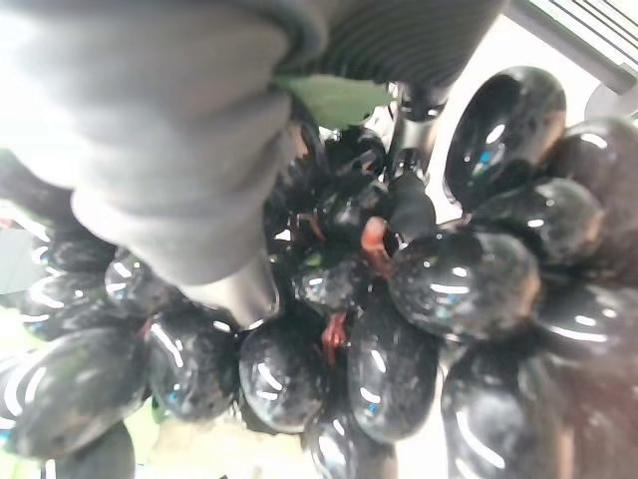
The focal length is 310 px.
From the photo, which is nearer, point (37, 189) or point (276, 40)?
point (276, 40)

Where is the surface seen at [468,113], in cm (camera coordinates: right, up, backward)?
(3.9, 3.4, -7.6)

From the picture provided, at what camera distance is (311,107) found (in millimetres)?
87

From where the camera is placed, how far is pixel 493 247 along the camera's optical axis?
5.7 centimetres

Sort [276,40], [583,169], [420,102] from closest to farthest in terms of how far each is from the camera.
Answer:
[276,40] < [583,169] < [420,102]

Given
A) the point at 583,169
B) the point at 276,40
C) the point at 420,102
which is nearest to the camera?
the point at 276,40

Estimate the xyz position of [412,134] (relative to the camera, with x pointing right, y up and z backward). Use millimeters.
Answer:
(36, 40, -105)

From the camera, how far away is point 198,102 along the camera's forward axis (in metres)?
0.040

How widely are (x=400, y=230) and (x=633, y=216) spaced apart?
0.048 m

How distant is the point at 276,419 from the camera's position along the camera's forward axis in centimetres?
7.2

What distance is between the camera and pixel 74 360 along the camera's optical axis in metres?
0.067

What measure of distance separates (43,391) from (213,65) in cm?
6.8

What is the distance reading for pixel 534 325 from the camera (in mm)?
62

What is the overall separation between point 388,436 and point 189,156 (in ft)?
0.224

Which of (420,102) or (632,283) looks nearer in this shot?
(632,283)

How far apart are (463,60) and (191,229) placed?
63 mm

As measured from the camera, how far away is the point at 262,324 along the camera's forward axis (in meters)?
0.077

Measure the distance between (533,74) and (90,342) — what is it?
114 mm

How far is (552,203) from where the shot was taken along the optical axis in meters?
0.061

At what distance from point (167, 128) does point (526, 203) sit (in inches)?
2.59

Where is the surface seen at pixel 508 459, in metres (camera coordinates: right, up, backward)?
(0.035, -0.035, -0.053)

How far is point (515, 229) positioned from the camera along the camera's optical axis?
0.206 feet
